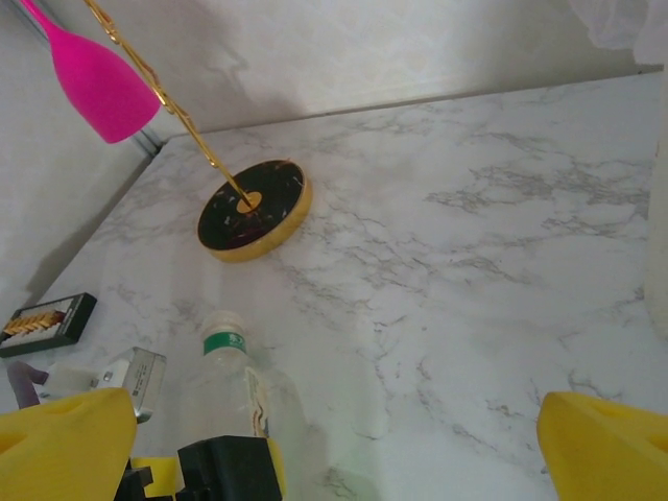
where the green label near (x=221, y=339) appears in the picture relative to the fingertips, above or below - Above
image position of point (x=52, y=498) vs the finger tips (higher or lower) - Lower
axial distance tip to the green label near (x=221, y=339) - 22.3 centimetres
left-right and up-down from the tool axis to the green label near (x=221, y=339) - Left 10.1 centimetres and down 14.5 centimetres
